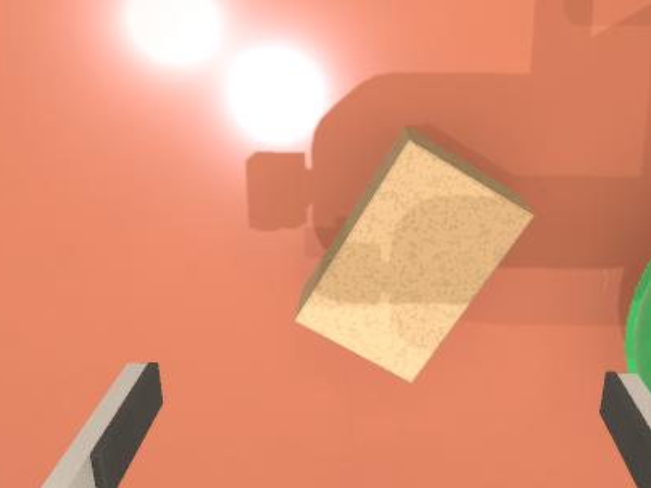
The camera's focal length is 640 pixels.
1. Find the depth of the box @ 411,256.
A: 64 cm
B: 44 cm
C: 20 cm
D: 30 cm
C
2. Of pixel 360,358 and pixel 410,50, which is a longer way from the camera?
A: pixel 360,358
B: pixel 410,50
A
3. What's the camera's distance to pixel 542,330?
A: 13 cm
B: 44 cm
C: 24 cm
C
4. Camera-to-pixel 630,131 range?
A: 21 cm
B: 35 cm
A
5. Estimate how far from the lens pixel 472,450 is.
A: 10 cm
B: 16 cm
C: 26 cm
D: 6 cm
C
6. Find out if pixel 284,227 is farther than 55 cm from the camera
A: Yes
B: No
B
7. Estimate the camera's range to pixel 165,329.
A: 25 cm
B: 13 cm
A
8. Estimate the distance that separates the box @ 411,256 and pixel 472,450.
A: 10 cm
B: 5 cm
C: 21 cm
A
